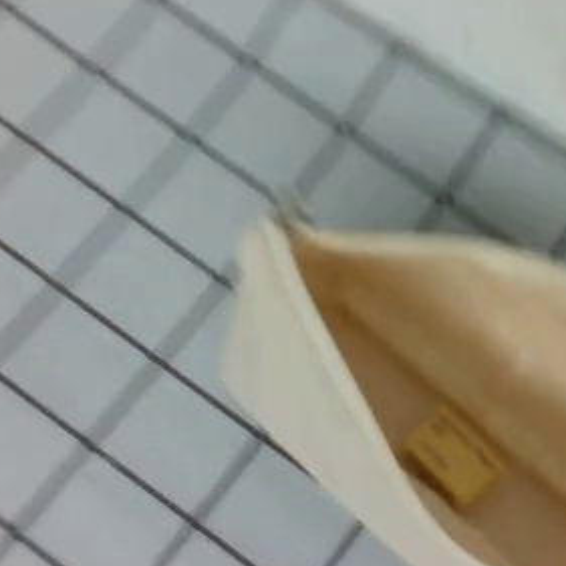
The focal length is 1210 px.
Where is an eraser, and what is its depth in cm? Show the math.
Pixel: (452, 460)
Edges: (418, 427), (486, 490)
Apparent size = √((486 − 418)² + (490 − 427)²) = 93 px
True size ≈ 3.5 cm
Depth = focal length × true size / apparent size = 1210 × 3.5 / 93 = 45.5 cm
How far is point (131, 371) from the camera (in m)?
0.490
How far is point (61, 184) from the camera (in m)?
0.516
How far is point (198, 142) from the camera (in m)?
0.526
